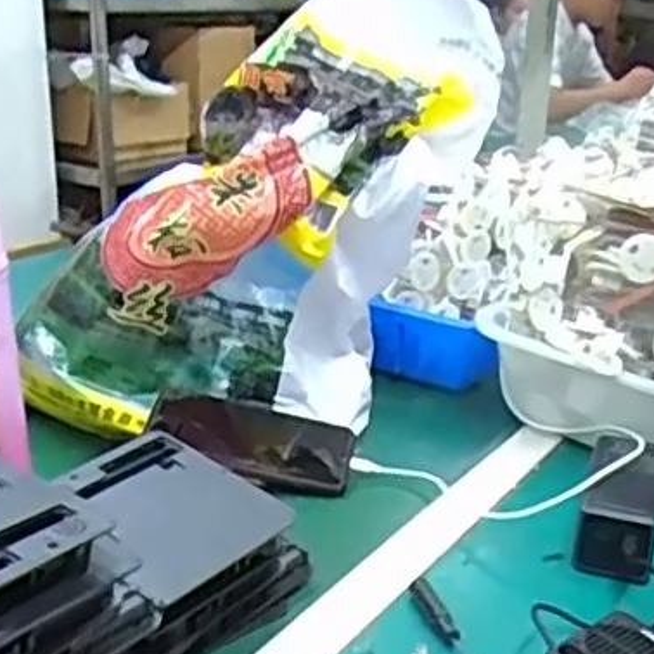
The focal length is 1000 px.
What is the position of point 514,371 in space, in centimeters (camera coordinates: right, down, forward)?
(16.3, 3.8, 86.3)

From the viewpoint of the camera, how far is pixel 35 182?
2.410 meters

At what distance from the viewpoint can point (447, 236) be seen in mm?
1039

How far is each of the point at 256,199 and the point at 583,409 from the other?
12.67 inches

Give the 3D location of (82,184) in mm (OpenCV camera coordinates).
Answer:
(-587, -344, 2450)

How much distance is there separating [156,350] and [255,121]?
0.223 metres

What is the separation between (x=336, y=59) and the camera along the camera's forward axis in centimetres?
88.2

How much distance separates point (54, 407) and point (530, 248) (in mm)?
423

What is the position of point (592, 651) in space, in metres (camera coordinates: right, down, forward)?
(0.141, 0.172, 0.526)

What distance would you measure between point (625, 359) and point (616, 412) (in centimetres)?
4.6

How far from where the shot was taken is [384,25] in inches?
35.18

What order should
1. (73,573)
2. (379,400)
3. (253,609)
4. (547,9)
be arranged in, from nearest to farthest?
1. (73,573)
2. (253,609)
3. (379,400)
4. (547,9)

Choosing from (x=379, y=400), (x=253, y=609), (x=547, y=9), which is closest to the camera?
(x=253, y=609)

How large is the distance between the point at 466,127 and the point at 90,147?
1729mm

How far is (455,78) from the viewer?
85.9 cm

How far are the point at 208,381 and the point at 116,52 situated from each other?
5.900 ft

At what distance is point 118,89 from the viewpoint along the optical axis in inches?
96.92

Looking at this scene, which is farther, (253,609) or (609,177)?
(609,177)

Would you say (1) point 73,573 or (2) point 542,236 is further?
(2) point 542,236

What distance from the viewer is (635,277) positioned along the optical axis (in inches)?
30.97

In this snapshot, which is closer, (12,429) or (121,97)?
(12,429)

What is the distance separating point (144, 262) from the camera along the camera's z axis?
31.56 inches

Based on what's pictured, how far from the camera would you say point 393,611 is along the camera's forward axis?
2.030 feet
